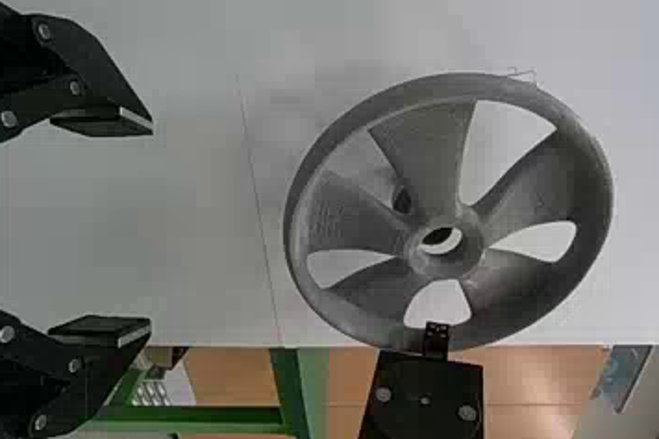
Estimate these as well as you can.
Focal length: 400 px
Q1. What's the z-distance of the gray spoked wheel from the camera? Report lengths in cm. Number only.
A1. 35.4

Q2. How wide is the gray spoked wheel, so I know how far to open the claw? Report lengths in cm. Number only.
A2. 27.3

